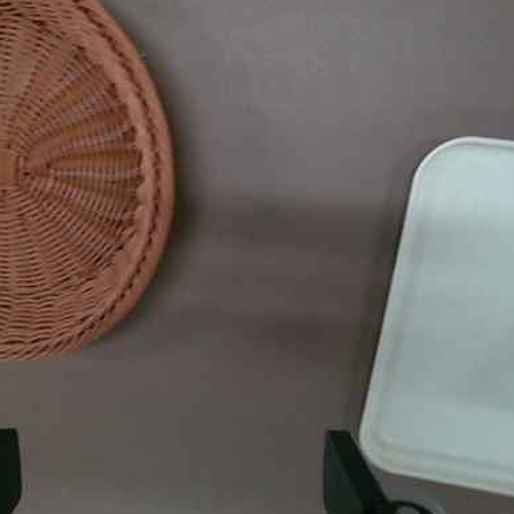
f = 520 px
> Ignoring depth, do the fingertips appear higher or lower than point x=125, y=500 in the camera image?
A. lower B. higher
B. higher
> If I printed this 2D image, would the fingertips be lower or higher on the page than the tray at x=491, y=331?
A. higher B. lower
B. lower
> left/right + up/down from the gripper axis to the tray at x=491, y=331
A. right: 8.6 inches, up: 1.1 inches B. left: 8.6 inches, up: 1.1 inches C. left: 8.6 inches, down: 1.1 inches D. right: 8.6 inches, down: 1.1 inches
D. right: 8.6 inches, down: 1.1 inches
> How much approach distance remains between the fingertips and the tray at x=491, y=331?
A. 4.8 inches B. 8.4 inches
B. 8.4 inches
